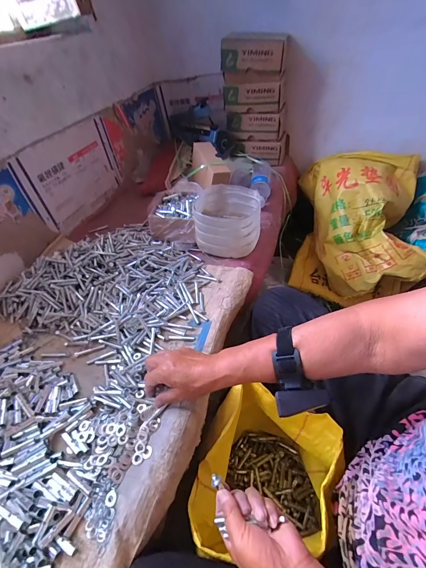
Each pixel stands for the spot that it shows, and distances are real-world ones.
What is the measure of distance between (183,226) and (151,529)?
1.834 ft

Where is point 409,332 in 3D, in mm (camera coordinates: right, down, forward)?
(198, 49, 280)

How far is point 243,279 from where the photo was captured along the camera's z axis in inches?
24.73

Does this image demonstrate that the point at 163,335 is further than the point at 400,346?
Yes

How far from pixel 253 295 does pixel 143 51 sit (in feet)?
3.358

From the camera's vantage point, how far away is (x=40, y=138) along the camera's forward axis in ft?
2.235

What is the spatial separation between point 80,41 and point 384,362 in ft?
3.341

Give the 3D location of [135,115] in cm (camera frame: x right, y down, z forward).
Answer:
(-27.1, -58.9, 97.5)

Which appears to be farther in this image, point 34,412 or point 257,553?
point 34,412

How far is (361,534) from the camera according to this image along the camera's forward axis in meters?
0.322

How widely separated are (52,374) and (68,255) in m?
0.272

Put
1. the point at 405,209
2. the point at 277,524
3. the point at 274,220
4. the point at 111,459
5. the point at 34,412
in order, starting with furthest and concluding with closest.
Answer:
1. the point at 405,209
2. the point at 274,220
3. the point at 34,412
4. the point at 111,459
5. the point at 277,524

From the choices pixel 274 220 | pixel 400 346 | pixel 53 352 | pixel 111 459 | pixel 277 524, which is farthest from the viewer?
pixel 274 220

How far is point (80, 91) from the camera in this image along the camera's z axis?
29.50 inches

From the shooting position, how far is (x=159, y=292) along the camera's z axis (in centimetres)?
60.8

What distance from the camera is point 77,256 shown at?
648mm

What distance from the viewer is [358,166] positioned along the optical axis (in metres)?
0.885

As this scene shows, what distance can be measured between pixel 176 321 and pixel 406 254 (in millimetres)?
688

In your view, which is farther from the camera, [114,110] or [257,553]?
[114,110]

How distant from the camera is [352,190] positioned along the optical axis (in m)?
0.872

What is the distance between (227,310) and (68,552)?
1.339 feet

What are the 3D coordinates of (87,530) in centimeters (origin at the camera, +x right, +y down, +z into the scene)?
(-15.7, 30.8, 34.8)

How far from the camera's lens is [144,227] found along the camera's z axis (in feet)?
2.576
